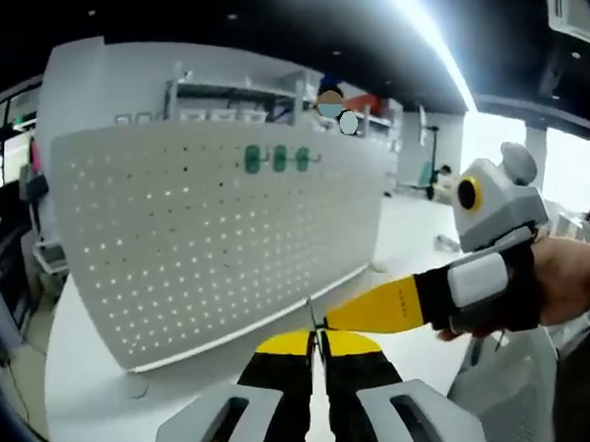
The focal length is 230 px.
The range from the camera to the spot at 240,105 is 267.1 centimetres.
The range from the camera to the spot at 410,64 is 262.7 centimetres.
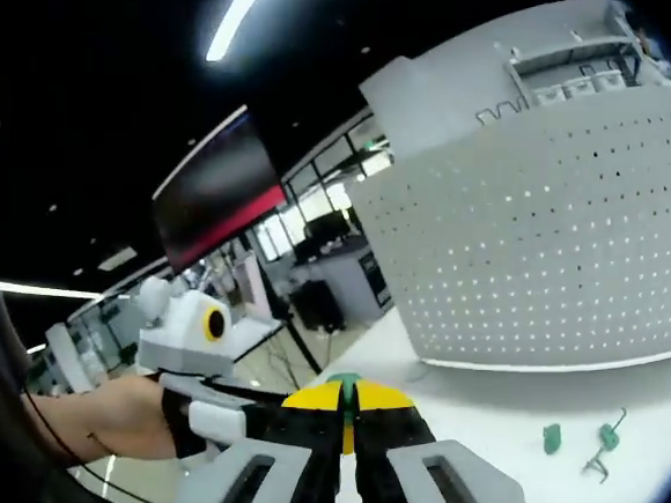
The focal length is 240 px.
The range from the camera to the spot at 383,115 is 261.7 centimetres.
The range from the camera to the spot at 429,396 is 35.0 centimetres.
